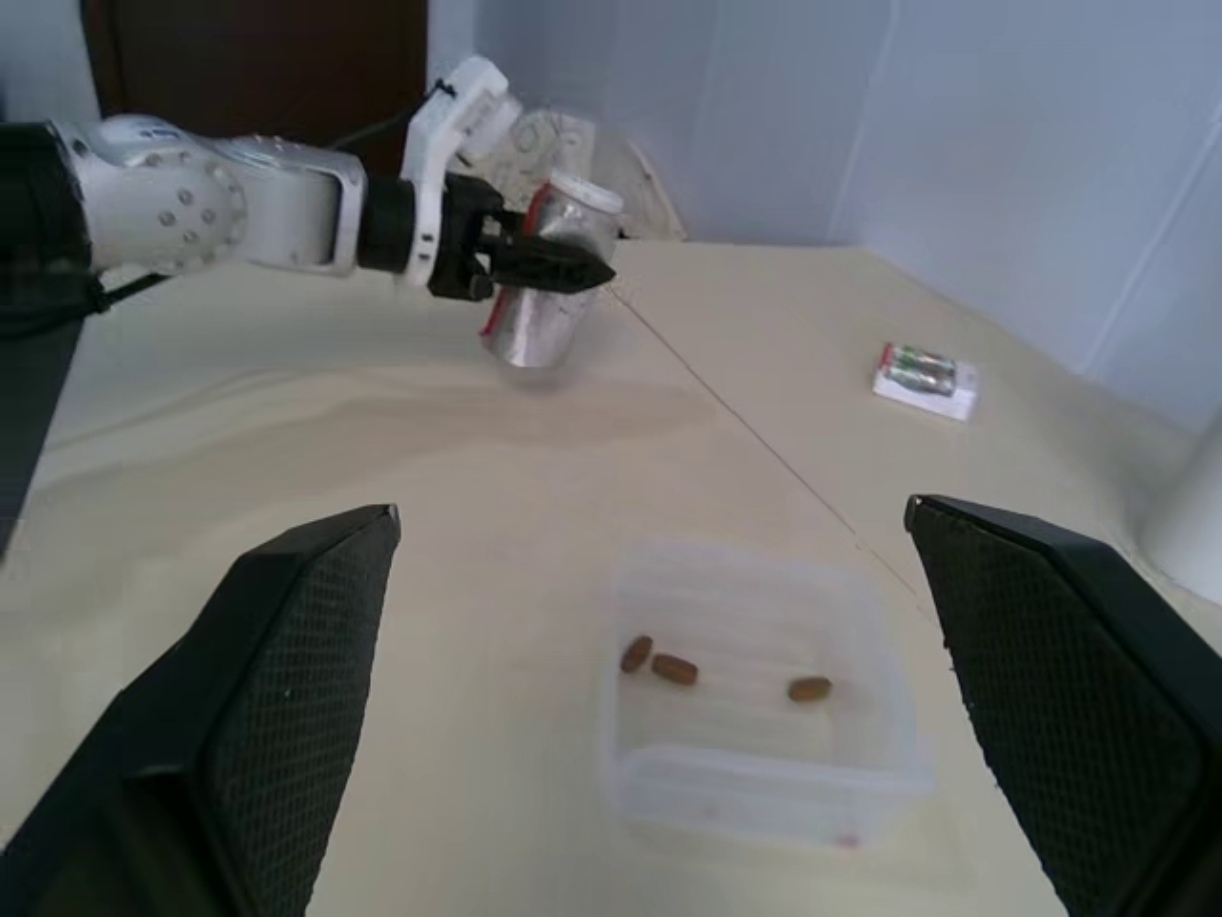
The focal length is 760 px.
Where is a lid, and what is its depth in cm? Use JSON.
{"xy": [566, 182], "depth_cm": 40.7}
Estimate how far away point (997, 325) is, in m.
0.771
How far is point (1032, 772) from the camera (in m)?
0.075
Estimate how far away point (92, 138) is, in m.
0.297
